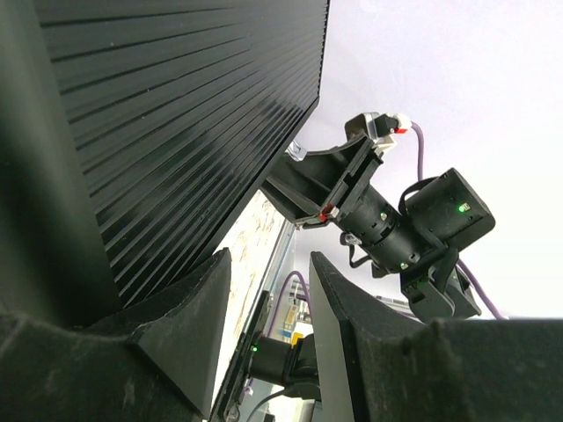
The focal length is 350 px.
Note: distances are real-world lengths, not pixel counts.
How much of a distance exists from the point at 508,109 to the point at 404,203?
0.243 metres

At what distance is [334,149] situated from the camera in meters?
0.337

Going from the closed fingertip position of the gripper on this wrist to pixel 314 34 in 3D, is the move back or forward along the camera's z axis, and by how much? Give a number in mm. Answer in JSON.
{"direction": "forward", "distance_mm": 98}

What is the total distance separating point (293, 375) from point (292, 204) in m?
0.277

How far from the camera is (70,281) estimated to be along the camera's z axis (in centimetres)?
7.7

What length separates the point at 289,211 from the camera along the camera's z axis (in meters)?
0.351

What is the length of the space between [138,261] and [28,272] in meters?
0.029

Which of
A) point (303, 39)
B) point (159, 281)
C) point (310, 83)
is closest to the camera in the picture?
point (159, 281)

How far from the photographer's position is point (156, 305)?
0.086 meters

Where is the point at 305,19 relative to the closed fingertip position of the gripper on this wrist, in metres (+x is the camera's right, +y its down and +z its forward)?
(0.021, -0.146, 0.074)

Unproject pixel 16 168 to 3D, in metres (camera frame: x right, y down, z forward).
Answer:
(-0.048, -0.008, 0.062)

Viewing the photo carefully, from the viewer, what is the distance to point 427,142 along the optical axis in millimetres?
534

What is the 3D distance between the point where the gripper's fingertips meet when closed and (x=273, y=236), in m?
0.418

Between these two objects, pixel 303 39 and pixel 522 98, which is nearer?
pixel 303 39

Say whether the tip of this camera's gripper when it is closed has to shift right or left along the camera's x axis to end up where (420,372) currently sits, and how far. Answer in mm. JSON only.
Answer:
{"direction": "right", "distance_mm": 21}

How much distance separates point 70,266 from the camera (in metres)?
0.076

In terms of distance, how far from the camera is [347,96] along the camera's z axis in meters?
0.510

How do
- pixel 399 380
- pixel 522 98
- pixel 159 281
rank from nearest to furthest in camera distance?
pixel 399 380 → pixel 159 281 → pixel 522 98

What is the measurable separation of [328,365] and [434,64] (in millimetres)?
474

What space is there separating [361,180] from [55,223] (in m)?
0.294

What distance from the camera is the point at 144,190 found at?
0.311 feet

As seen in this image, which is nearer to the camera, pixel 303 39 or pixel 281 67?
pixel 281 67

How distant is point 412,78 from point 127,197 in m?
0.474

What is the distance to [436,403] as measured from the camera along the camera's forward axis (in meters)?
0.033

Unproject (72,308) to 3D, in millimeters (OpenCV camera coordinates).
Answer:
(-50, 22, 80)

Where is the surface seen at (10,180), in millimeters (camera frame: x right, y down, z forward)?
(-50, -6, 62)
